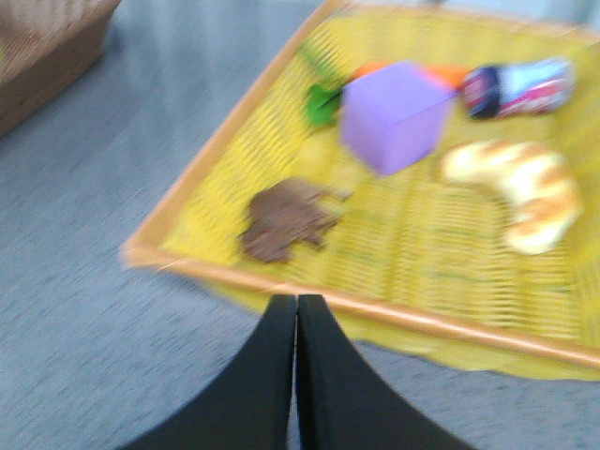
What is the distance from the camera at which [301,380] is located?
3.77 inches

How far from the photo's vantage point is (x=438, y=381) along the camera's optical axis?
25.8cm

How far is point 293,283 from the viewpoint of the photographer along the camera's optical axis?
8.39 inches

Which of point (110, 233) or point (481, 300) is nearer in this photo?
point (481, 300)

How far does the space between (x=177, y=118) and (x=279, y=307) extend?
0.376m

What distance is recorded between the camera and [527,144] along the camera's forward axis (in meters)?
0.345

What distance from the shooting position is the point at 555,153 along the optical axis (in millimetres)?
397

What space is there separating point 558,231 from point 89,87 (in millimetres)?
441

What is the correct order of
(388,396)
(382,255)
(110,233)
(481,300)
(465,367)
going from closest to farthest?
(388,396)
(465,367)
(481,300)
(382,255)
(110,233)

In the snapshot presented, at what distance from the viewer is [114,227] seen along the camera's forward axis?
0.345 metres

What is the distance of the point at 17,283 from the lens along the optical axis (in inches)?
12.13

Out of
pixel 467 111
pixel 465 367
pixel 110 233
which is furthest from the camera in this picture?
pixel 467 111

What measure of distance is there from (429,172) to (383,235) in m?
0.087

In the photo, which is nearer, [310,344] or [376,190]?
[310,344]

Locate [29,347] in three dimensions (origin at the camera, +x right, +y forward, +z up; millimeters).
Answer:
(-158, 275, -79)

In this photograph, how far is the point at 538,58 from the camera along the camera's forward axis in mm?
445

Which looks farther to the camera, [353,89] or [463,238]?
[353,89]

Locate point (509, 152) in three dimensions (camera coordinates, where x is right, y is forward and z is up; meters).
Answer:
(0.157, 0.344, 0.046)

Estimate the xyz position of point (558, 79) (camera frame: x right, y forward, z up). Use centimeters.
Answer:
(22.8, 40.6, 11.8)

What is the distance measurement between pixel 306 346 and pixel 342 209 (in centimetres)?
25.9

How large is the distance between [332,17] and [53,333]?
1.181ft

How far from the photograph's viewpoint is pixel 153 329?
0.926 ft

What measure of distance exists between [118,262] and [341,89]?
0.243 metres
